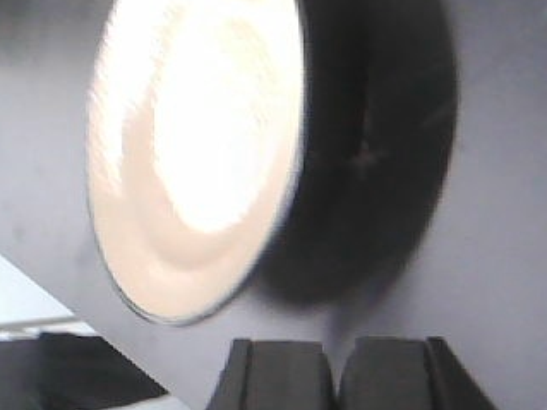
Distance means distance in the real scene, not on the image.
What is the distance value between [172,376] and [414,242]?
8.47 inches

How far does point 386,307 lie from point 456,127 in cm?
8.9

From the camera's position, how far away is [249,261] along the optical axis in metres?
0.385

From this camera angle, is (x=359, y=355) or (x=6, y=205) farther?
(x=6, y=205)

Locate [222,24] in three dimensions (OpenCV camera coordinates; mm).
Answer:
(-27, -97, 455)

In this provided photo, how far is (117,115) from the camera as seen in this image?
1.708 ft

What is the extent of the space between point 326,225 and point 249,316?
7.9 cm

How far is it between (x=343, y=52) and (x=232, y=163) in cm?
8.5

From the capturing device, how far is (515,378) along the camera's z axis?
326mm

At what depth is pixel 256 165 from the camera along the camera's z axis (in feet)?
1.412

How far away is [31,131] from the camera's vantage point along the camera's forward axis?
746 millimetres

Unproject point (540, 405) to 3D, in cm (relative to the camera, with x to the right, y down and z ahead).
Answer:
(10.1, 7.6, 31.6)

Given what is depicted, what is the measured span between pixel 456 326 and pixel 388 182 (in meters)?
0.077

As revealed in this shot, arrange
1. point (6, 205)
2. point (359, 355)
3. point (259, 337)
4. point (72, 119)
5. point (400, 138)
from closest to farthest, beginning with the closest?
point (359, 355) → point (400, 138) → point (259, 337) → point (72, 119) → point (6, 205)

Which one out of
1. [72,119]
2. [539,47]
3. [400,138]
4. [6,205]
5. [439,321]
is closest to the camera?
[539,47]

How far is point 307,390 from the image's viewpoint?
10.0 centimetres

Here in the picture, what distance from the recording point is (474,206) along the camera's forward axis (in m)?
0.349

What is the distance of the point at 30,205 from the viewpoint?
734 millimetres

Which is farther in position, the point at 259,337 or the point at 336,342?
the point at 259,337

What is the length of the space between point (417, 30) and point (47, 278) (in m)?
0.415

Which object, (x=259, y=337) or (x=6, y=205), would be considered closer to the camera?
(x=259, y=337)

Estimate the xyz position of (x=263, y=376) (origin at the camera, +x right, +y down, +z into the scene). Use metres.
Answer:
(-0.001, 0.021, 0.103)

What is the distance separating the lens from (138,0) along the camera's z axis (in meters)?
0.510
